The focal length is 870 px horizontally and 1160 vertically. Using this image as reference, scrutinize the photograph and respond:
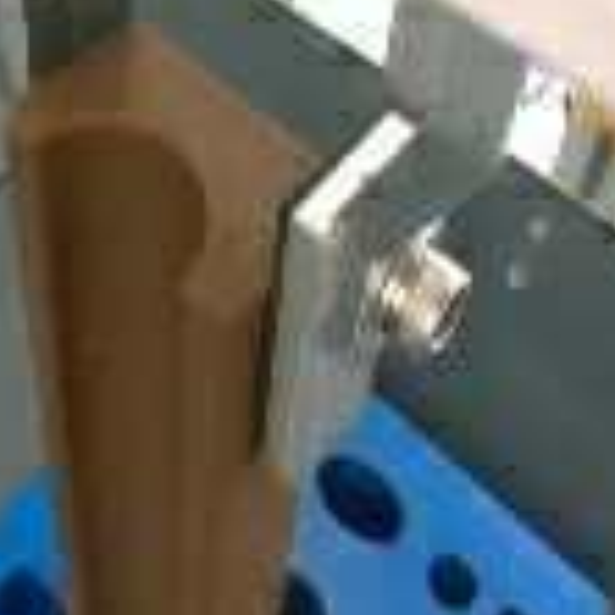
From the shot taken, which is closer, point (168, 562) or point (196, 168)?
point (196, 168)

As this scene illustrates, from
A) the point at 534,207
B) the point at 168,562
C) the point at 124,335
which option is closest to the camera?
the point at 124,335

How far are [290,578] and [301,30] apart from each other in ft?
0.643

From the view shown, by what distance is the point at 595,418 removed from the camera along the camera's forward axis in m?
0.416

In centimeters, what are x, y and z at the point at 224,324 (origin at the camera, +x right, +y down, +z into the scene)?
(-1.0, 0.2, 10.9)

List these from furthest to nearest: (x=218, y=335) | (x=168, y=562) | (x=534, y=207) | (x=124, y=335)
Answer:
(x=534, y=207)
(x=168, y=562)
(x=124, y=335)
(x=218, y=335)

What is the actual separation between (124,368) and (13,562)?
24.1 centimetres

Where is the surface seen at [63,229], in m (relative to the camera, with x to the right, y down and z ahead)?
(-0.040, -0.010, 0.141)

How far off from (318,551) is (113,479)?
0.759 ft

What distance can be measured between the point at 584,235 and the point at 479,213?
0.155 feet

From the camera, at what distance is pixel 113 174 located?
0.447 ft

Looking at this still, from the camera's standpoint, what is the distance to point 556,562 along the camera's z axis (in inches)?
16.40

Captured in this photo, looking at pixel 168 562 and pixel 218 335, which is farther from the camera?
pixel 168 562

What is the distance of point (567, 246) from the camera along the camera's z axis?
15.96 inches

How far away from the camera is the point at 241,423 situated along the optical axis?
12.3 cm

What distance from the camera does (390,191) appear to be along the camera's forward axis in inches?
4.29

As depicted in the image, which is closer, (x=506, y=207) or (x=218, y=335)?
(x=218, y=335)

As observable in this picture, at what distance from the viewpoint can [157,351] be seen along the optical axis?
0.513 feet

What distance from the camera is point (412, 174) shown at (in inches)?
4.36

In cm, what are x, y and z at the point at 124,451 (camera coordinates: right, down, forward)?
(-3.8, 2.2, 17.5)

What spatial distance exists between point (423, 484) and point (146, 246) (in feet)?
1.003

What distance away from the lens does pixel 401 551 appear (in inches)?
16.00
